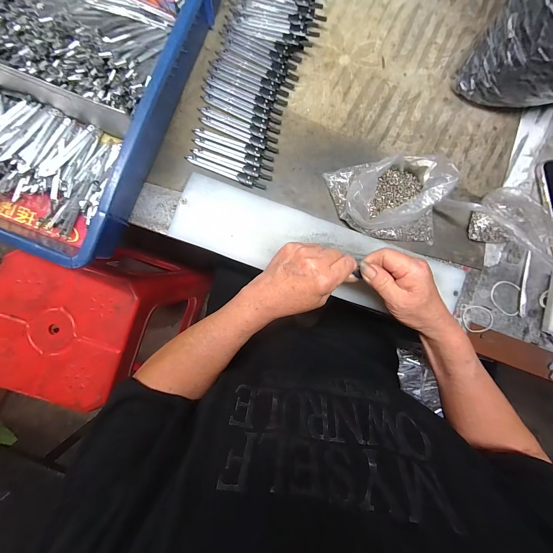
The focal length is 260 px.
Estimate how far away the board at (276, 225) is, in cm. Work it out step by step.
Edge pixels: (179, 203), (456, 304)
Physical size ≈ 40.9 cm
Size in the image = √((456 - 179)² + (304 - 203)²) = 295 px
Depth = focal length · physical size / size in the image = 260 · 40.9 / 295 = 36.0 cm
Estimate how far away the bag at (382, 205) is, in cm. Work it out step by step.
Edge pixels: (323, 178), (458, 181)
Physical size ≈ 17.9 cm
Size in the image = √((458 - 323)² + (181 - 178)²) = 135 px
Depth = focal length · physical size / size in the image = 260 · 17.9 / 135 = 34.5 cm
